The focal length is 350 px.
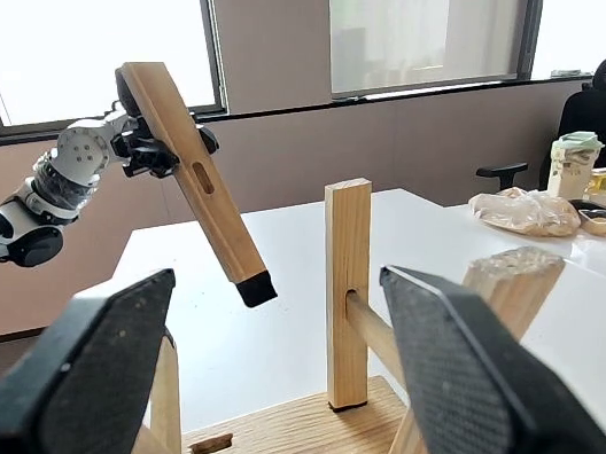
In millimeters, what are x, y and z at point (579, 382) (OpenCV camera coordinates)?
(285, 161, 358)

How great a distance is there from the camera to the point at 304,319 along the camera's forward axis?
49.1 centimetres

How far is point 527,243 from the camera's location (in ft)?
2.16

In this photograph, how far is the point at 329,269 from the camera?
306mm

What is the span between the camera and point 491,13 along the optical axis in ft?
5.41

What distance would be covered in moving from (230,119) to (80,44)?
1.940ft

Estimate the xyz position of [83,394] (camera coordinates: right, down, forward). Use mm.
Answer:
(-39, 30, 59)

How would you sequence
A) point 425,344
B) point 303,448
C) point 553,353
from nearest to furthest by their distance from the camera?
point 425,344
point 303,448
point 553,353

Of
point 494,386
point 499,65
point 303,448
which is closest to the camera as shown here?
point 494,386

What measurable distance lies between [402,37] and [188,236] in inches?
52.04

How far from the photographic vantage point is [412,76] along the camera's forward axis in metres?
1.65

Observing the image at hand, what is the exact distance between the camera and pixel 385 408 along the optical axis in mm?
318

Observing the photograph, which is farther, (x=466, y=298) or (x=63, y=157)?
(x=63, y=157)

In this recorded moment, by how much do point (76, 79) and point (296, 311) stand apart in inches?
54.15

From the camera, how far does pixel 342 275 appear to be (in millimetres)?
303

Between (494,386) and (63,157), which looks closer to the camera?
(494,386)

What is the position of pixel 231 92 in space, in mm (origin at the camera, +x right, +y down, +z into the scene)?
(-278, -517, 1386)

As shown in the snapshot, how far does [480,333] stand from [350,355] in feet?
0.89

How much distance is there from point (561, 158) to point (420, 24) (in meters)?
1.07

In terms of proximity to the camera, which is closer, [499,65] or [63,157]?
[63,157]

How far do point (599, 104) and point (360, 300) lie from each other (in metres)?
1.81

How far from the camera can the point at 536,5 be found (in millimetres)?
1667

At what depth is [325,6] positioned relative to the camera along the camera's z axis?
136.1 cm
